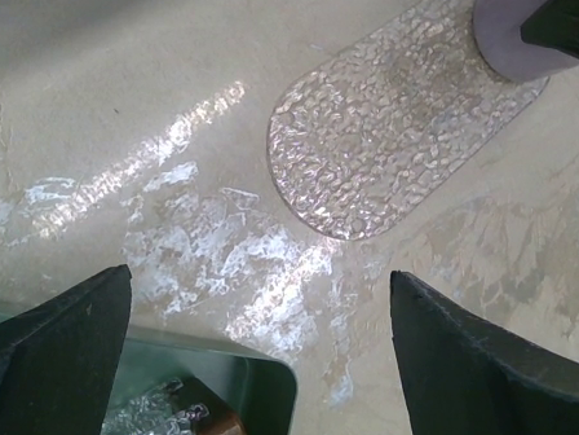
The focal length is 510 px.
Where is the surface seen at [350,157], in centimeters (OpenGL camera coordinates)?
(4.2, 4.1, -34.1)

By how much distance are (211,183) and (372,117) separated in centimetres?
12.6

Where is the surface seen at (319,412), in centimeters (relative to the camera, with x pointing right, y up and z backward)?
(1.9, -12.1, -31.8)

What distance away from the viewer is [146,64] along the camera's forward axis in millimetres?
293

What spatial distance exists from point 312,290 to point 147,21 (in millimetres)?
193

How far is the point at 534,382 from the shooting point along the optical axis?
71mm

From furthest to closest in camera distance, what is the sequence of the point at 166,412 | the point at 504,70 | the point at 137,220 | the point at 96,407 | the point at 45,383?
the point at 504,70
the point at 137,220
the point at 166,412
the point at 96,407
the point at 45,383

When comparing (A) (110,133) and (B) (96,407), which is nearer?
(B) (96,407)

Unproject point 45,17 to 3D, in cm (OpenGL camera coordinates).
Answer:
(-13.6, 11.1, -27.3)

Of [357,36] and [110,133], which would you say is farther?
[357,36]

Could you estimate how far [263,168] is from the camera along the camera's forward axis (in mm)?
316

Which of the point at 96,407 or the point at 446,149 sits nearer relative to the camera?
the point at 96,407

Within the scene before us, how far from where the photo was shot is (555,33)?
30.2 cm

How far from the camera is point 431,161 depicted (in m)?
0.368

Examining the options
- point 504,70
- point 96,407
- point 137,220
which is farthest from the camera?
point 504,70

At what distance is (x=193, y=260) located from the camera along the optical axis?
0.967 feet

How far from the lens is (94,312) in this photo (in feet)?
0.388

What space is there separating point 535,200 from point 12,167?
374mm

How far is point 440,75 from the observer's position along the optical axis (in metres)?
0.378

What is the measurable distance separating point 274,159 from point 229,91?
0.051 m

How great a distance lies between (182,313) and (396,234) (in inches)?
6.07

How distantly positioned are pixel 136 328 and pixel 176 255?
0.149 feet

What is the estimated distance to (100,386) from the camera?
0.123 m
